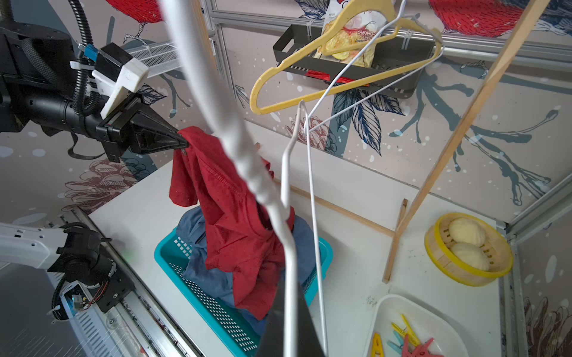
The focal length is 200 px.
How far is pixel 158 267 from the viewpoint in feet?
1.806

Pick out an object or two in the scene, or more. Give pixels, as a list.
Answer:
- white hanger (213, 92)

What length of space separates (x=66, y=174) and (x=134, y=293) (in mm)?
449

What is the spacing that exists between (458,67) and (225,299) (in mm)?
780

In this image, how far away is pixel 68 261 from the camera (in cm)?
42.6

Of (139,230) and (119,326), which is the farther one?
(139,230)

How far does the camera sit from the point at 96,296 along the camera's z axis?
490mm

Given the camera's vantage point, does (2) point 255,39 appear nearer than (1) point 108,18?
No

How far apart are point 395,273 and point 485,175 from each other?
0.416m

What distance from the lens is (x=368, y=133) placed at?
757 millimetres

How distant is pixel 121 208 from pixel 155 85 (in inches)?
17.08

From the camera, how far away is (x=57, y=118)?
286 mm

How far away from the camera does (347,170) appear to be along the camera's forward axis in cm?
77.9

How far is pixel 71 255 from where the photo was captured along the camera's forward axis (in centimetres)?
42.8

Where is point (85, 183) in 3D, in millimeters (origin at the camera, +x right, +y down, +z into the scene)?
(-693, 24, 689)

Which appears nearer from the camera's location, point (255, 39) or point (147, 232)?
point (147, 232)

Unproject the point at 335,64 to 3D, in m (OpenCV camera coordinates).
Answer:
(0.123, -0.265, 0.508)

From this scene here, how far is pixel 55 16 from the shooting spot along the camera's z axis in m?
0.512
